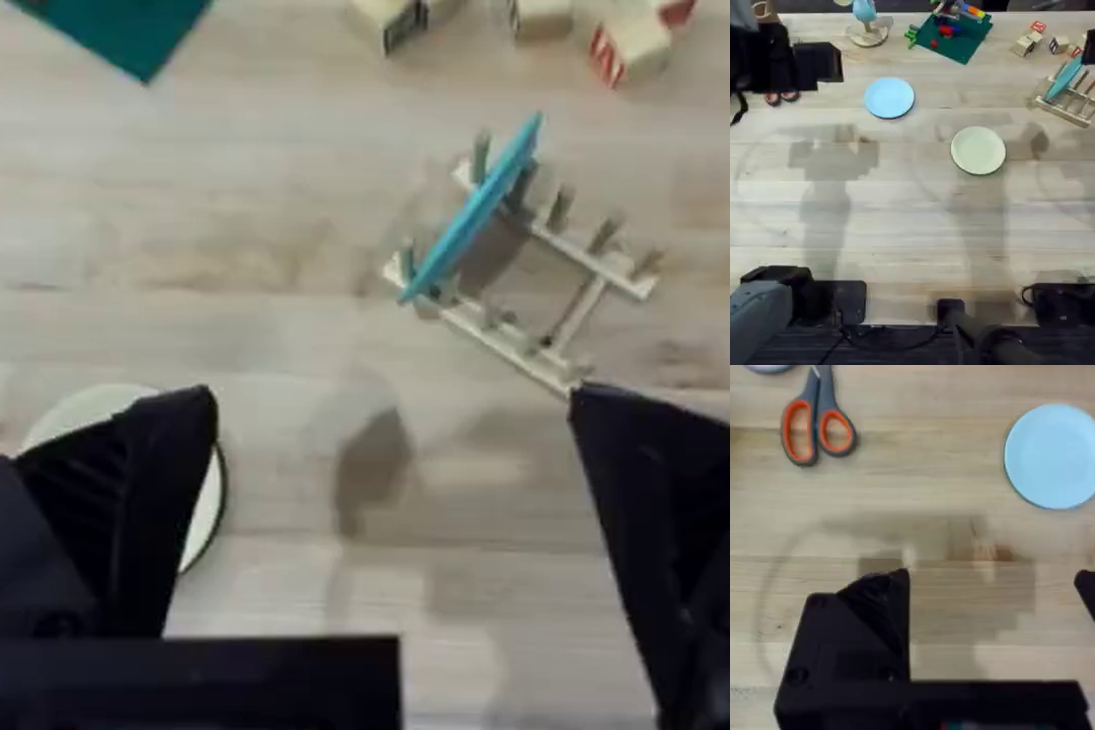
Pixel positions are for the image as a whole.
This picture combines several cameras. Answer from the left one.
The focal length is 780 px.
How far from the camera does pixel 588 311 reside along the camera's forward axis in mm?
426

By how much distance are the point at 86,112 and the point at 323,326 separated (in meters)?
0.199

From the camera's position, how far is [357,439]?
42.7 centimetres

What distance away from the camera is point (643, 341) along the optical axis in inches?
16.66

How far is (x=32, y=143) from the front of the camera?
1.545 feet

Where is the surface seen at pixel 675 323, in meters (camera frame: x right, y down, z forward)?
(0.171, -0.022, 0.423)

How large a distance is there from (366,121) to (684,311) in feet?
0.692

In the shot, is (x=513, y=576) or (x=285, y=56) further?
(x=285, y=56)

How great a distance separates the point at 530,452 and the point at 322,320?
0.136 metres

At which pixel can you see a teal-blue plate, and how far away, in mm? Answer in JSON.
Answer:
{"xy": [469, 213], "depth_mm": 323}

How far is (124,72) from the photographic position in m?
0.473

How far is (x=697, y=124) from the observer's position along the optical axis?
44.1 cm

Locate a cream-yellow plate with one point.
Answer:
(90, 407)

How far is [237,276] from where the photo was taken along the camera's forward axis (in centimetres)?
44.7

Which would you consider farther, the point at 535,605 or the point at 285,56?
the point at 285,56

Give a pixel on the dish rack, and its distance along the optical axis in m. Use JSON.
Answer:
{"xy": [551, 288], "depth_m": 0.431}

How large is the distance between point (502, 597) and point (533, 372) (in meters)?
0.119

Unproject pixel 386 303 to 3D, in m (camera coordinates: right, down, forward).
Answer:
(0.012, -0.035, 0.438)

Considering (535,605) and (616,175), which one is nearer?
(535,605)

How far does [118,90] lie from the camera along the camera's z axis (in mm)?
472
